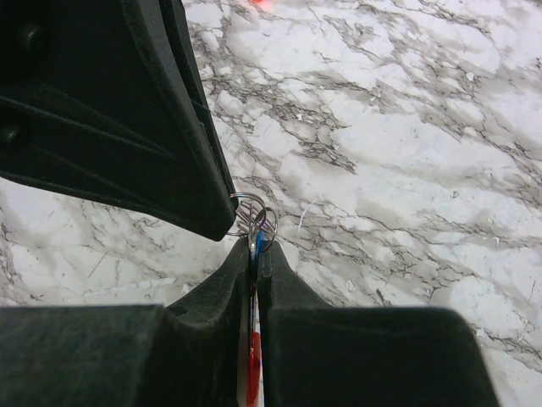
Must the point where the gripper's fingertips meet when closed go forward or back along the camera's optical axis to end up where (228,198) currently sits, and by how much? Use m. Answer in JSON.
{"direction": "back", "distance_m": 0.026}

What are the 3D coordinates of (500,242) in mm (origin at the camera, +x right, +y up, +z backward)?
(223, -37, -323)

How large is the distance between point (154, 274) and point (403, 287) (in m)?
0.243

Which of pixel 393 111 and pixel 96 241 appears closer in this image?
pixel 96 241

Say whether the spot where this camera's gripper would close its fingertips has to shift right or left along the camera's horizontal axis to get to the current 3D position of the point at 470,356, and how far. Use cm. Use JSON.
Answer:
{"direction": "right", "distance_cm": 2.6}

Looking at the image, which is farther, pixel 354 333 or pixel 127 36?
pixel 127 36

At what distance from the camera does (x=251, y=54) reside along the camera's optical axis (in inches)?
16.20

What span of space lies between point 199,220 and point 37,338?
0.090 meters

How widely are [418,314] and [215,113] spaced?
1.251 ft

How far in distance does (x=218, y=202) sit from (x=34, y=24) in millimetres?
69

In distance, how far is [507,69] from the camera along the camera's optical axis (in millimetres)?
384

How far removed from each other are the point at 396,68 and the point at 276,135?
16.7 cm

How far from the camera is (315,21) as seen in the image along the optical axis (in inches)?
16.62

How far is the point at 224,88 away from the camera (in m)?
0.398

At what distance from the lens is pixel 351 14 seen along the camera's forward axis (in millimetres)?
422

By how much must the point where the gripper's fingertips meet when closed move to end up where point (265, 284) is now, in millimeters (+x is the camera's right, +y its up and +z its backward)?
(5, -4, 55)

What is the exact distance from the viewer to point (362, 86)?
15.25 inches

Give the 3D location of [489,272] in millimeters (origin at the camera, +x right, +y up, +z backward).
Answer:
(207, -64, -314)

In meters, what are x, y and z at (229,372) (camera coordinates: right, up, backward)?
(-0.008, -0.031, -0.061)

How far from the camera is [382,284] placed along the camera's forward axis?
0.317 m

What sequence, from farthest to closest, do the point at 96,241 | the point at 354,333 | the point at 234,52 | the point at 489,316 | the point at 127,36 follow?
the point at 234,52, the point at 96,241, the point at 489,316, the point at 127,36, the point at 354,333

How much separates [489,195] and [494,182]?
16 mm

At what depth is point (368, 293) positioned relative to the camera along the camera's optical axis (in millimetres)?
315

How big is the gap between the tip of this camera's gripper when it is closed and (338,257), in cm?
19.5

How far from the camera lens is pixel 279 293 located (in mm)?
86

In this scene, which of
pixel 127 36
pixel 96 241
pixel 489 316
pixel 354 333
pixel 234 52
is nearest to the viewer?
pixel 354 333

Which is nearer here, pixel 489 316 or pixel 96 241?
pixel 489 316
